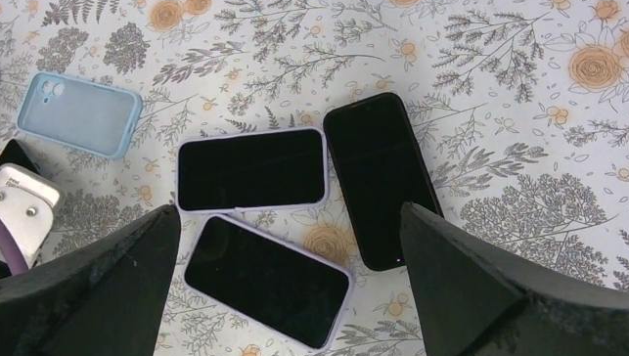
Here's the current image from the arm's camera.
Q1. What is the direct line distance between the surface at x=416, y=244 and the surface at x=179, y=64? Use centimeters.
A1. 38.8 centimeters.

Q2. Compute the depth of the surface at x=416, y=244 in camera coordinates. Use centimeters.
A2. 13.3 centimeters.

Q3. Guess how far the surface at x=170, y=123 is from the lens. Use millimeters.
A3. 436 millimeters.

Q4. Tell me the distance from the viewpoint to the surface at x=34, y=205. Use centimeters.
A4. 25.1 centimeters.

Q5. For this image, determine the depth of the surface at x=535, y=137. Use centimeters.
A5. 36.9 centimeters.

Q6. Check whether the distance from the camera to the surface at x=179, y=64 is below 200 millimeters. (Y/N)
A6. N.

